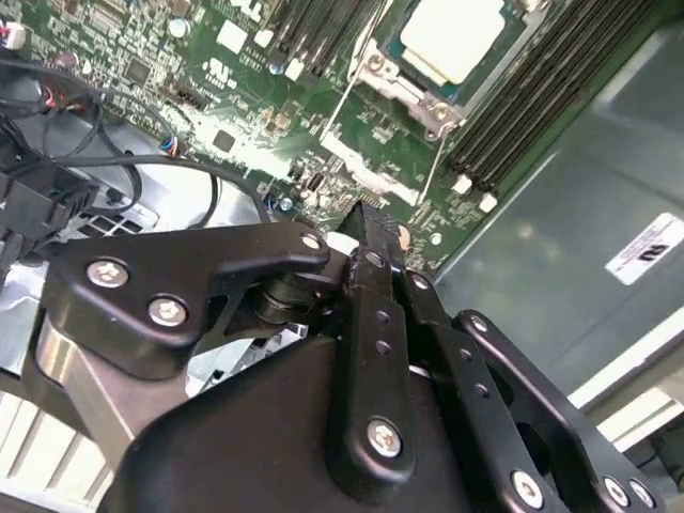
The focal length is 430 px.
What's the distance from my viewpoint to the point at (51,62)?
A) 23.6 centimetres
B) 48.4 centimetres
A)
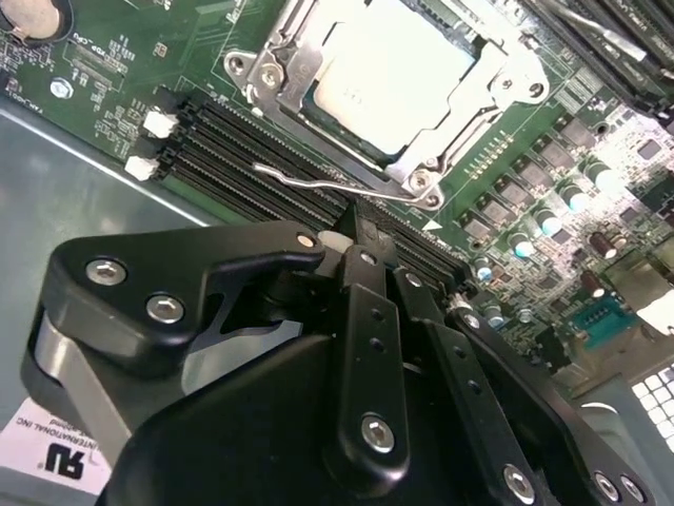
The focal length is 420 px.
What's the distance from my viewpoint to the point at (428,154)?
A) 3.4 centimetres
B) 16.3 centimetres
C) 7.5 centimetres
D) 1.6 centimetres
B)
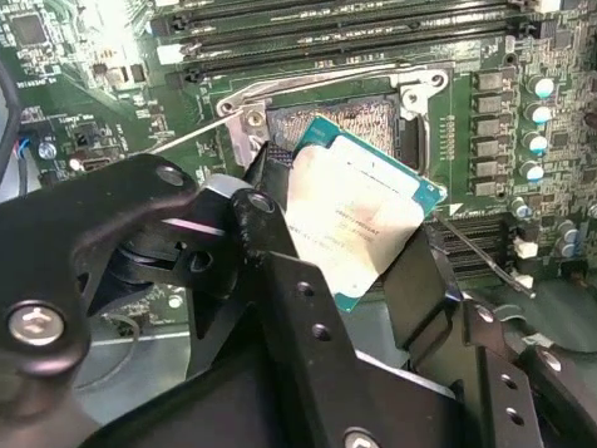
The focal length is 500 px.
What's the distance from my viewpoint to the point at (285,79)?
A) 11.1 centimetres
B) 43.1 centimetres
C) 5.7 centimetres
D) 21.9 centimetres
D)
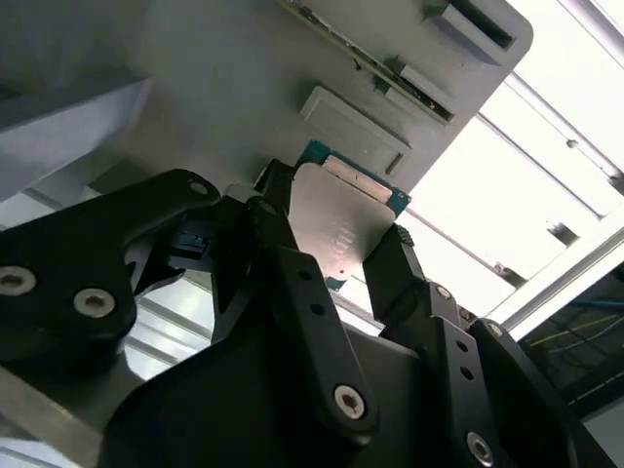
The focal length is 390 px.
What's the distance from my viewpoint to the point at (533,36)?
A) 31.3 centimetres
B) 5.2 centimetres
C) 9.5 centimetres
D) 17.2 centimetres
D)
